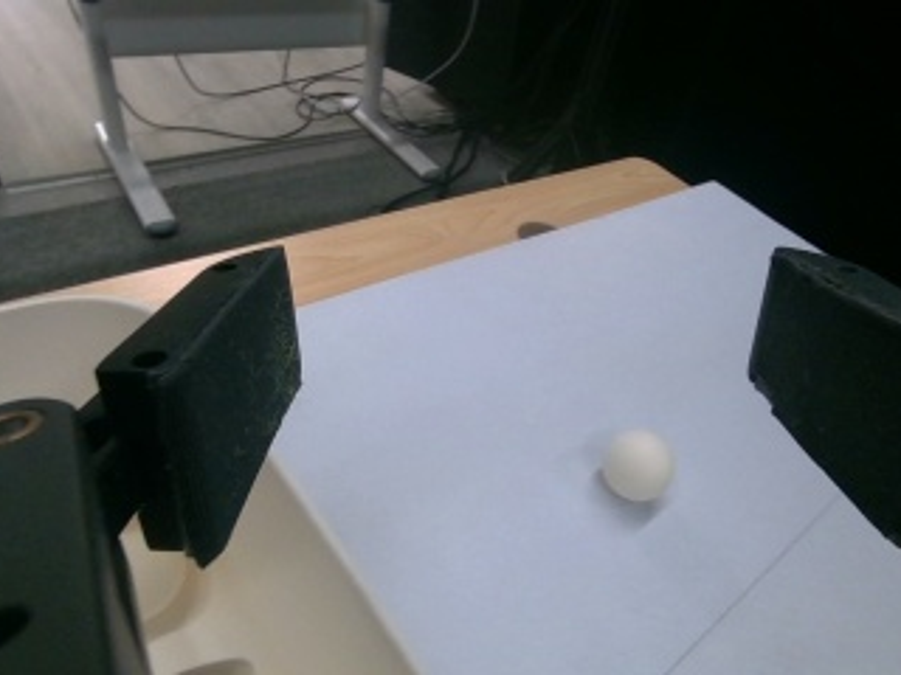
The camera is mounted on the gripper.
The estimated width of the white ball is 3.6 centimeters.
